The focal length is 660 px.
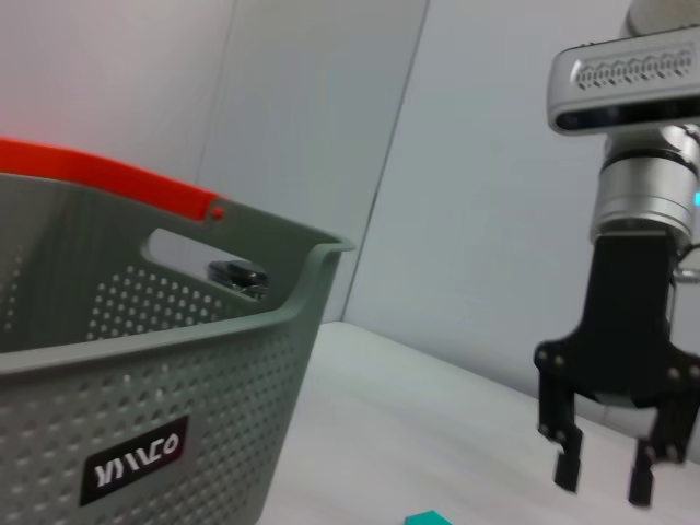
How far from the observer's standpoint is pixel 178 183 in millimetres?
480

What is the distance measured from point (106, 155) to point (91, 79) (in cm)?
6.1

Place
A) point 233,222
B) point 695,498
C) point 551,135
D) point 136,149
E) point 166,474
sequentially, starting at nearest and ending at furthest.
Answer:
point 166,474, point 233,222, point 136,149, point 695,498, point 551,135

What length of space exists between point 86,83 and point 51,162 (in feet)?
0.23

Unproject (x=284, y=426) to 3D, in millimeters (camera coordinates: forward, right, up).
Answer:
(407, -35, -97)

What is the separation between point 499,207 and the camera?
0.92 meters

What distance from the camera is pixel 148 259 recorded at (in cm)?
49.5

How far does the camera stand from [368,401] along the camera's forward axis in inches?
27.96

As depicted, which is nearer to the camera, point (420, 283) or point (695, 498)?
point (695, 498)

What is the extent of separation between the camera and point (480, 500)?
55.8 centimetres

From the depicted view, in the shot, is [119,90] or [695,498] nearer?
[119,90]

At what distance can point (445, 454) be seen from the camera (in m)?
0.63

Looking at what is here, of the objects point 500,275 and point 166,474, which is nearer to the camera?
point 166,474

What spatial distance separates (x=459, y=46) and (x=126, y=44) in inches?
21.07

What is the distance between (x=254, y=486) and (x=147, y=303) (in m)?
0.17

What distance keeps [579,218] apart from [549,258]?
0.07 metres

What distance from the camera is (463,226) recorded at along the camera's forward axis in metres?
0.94

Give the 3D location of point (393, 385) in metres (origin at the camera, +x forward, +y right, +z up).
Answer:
(0.786, 0.059, -0.140)

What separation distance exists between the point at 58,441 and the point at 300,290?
0.489 ft

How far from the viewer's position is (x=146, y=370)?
261 millimetres

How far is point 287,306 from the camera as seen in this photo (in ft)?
1.14

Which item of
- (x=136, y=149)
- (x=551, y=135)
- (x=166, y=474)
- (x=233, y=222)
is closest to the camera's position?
(x=166, y=474)

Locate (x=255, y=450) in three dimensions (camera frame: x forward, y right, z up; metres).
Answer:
(0.374, -0.049, -0.102)
